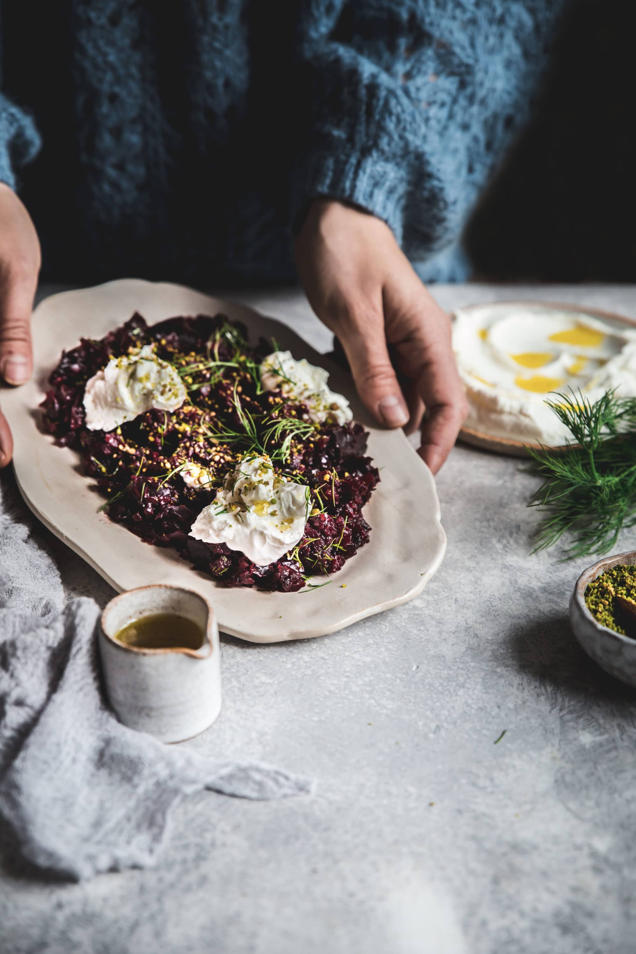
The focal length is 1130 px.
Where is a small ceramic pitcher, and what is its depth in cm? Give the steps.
Pixel: (162, 674)
Opposite edges: (143, 588), (179, 740)
Span in pixels = sqrt((179 - 143)^2 + (740 - 588)^2) = 156 px
Physical span: about 7.5 cm
Depth = focal length * physical span / span in pixels = 1130 * 7.5 / 156 = 54.3 cm
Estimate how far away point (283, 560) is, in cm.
61.0
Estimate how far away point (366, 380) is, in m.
0.731
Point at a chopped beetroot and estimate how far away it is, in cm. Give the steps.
Pixel: (194, 440)
Opposite edges: (59, 362), (368, 540)
Span in pixels = sqrt((368 - 59)^2 + (540 - 362)^2) = 357 px
Physical span: about 21.2 cm
Depth = focal length * physical span / span in pixels = 1130 * 21.2 / 357 = 67.1 cm
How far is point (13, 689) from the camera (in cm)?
55.0
